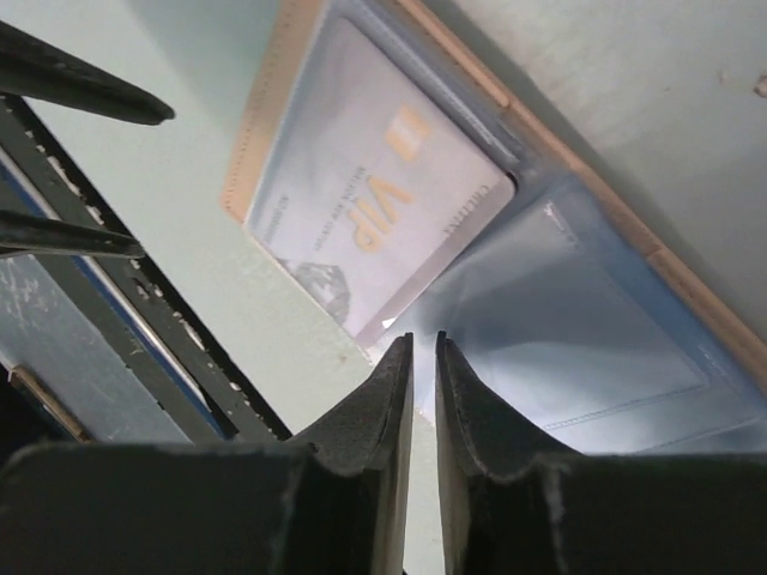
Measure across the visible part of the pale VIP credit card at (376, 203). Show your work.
True span: about 5.8 cm
Edges: (286, 114), (443, 269)
Span in the image = sqrt((443 - 286)^2 + (269 - 114)^2) = 221 px
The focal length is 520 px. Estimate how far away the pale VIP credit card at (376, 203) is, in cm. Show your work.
Depth = focal length * true span / span in the image = 520 * 5.8 / 221 = 13.6 cm
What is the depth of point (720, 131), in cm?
9.3
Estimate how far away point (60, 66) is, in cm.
11.1
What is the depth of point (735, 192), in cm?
9.7
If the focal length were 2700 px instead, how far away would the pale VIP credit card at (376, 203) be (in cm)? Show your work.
Depth = focal length * true span / span in the image = 2700 * 5.8 / 221 = 70.9 cm
